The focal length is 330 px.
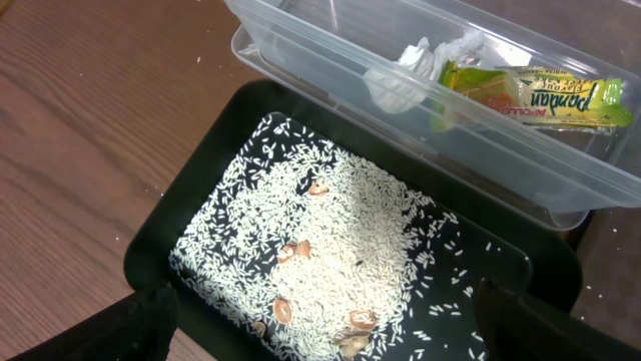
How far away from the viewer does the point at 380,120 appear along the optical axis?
266 millimetres

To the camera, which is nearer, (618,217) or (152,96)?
(618,217)

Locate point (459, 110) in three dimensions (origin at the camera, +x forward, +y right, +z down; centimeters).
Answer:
(17.5, 7.3, -3.8)

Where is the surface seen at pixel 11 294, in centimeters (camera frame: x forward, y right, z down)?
(29.1, -28.1, 10.2)

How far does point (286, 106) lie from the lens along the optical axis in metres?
0.276

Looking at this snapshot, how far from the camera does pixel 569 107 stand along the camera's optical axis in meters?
0.243

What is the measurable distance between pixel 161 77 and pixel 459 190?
0.293 meters

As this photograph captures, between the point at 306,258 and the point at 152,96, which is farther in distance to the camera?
the point at 152,96

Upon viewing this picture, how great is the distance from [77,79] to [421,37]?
1.141 feet

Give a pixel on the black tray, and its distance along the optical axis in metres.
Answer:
(153, 239), 0.254 metres

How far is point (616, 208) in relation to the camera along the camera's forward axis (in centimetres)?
23.7

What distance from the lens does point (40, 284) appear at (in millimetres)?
289

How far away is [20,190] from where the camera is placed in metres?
0.315

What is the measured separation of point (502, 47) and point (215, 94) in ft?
0.848

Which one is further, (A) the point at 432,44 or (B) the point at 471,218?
(A) the point at 432,44

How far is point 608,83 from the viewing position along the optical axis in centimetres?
23.6

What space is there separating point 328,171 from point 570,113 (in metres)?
0.189

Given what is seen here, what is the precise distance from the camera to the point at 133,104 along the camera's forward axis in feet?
1.044
